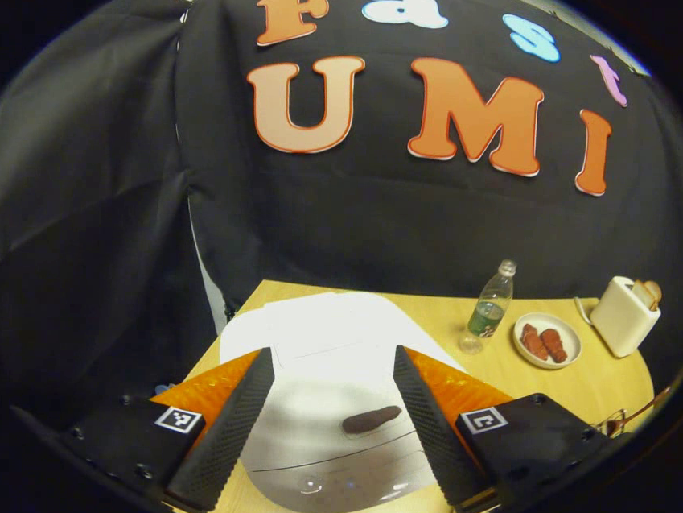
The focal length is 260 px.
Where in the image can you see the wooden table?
[540, 383]

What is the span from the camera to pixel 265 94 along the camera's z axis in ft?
1.61

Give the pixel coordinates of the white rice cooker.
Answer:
(331, 359)

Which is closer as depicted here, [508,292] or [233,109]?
[508,292]

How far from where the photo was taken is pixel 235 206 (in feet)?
2.32

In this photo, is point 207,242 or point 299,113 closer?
point 299,113

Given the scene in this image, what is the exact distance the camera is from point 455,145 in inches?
19.07

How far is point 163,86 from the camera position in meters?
0.47

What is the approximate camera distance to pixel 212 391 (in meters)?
0.09

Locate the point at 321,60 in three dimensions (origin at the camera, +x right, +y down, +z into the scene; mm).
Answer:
(-41, -517, 431)

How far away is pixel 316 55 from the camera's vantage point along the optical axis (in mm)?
428

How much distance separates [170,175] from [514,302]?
42.93 inches

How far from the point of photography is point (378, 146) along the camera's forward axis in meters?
0.52

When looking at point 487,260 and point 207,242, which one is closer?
point 487,260

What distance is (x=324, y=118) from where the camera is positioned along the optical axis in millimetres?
504

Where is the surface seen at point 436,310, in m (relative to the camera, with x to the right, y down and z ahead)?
(0.226, 0.147, 0.569)

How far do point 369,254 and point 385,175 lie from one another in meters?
0.23

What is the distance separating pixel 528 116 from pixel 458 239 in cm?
41.3

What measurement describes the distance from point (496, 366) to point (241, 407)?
47.5 cm
